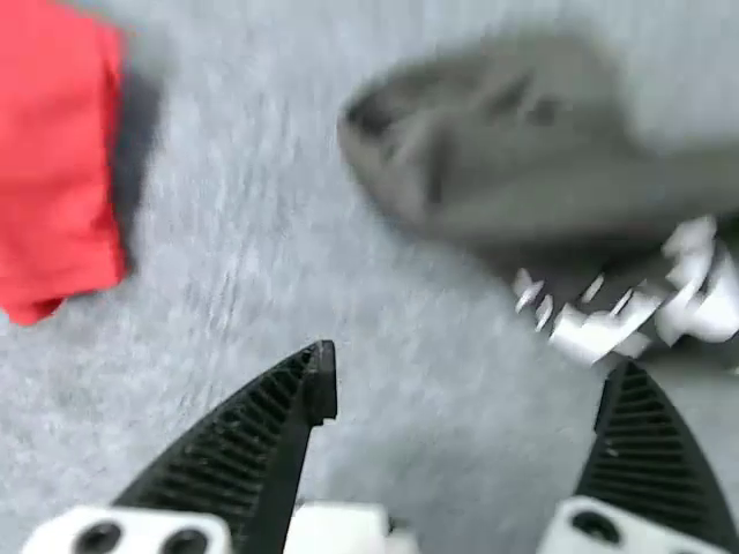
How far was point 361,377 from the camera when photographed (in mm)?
264

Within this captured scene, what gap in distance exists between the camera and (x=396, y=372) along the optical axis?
263 millimetres

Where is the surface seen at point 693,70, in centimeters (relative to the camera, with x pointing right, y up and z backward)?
(16.3, 9.6, -25.3)

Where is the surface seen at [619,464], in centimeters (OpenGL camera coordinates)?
(4.3, -3.1, -8.5)

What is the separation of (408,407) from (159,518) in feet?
0.66

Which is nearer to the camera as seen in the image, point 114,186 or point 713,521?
point 713,521

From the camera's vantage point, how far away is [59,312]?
265mm

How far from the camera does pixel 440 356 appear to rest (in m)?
0.26

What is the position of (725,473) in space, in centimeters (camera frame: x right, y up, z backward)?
(18.8, -10.3, -26.6)

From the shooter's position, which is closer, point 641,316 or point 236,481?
point 236,481

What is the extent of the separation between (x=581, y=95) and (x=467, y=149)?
0.07 m

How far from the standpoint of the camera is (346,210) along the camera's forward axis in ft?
0.85

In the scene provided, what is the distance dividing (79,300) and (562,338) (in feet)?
0.78

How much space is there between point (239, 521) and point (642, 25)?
0.28 m

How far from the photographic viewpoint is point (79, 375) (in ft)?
0.88

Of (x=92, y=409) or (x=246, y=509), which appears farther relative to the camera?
(x=92, y=409)

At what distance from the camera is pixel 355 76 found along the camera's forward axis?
255 millimetres

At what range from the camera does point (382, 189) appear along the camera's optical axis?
0.782 ft

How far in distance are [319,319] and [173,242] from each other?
0.267 feet

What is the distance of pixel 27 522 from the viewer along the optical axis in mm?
278

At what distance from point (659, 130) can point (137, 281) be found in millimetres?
265
